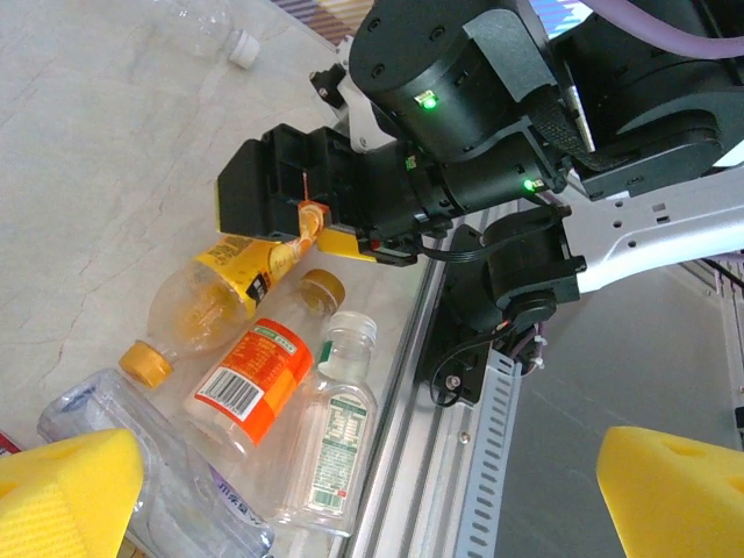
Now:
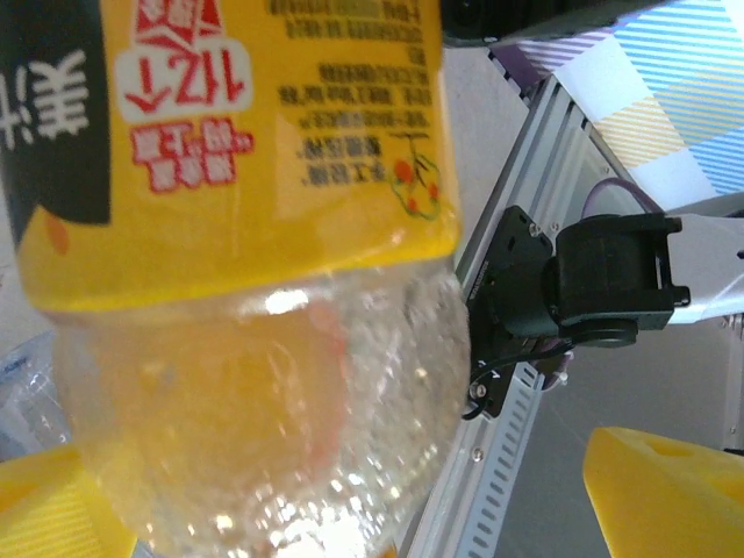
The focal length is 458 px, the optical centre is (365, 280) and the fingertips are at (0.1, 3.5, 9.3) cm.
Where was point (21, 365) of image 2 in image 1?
[91, 391]
